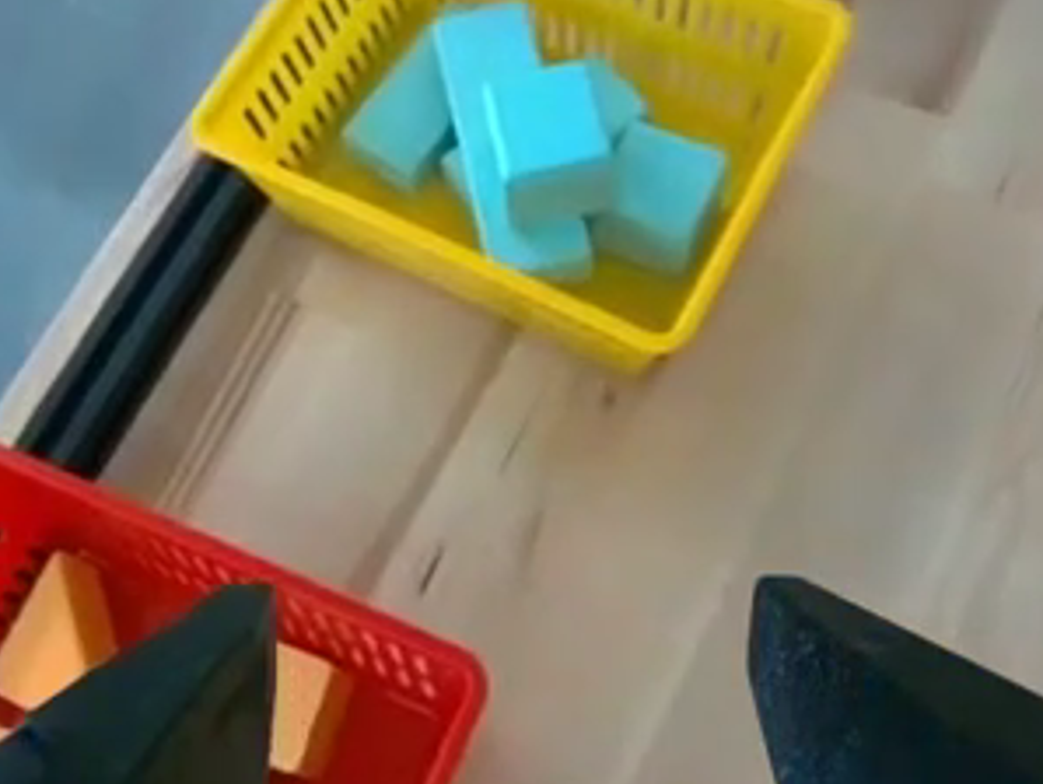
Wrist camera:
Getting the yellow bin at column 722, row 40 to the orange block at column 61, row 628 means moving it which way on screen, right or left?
Left.
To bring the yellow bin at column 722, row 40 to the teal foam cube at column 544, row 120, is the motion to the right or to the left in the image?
Left.
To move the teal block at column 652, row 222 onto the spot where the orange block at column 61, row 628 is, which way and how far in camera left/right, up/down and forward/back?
0.165 m left / 0.114 m down / 0.008 m back.
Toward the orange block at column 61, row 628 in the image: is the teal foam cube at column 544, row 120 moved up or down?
Down.
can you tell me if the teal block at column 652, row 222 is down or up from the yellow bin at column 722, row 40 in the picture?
Down.
